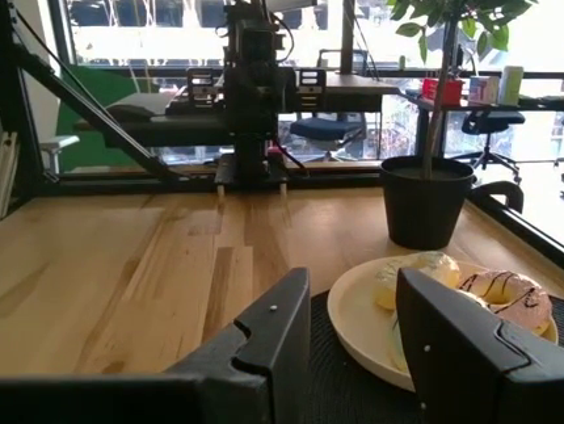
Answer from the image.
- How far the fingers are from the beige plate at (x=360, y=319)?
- approx 29.2 cm
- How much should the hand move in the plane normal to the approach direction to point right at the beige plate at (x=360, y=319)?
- right: 2.7 cm, then down: 17.3 cm
